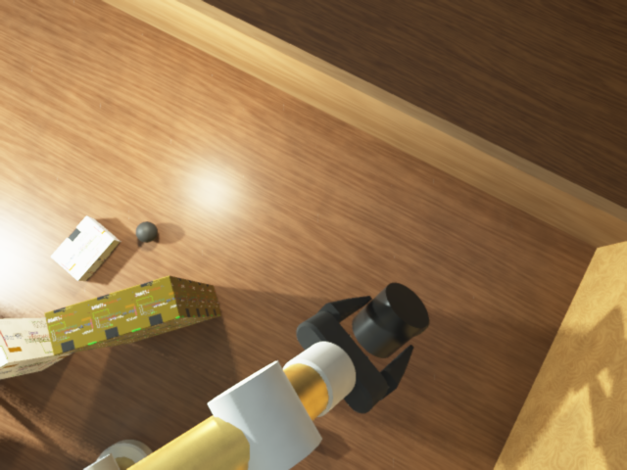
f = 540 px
> Which is closer: the mug located at (x=390, y=320), the box located at (x=85, y=249)?
the mug
> Which is closer: pixel (x=336, y=369), pixel (x=309, y=204)?
pixel (x=336, y=369)
> Which is closer: pixel (x=591, y=91), the ball located at (x=146, y=231)?
the ball located at (x=146, y=231)
> Which is closer: pixel (x=381, y=365), pixel (x=285, y=459)?
pixel (x=285, y=459)
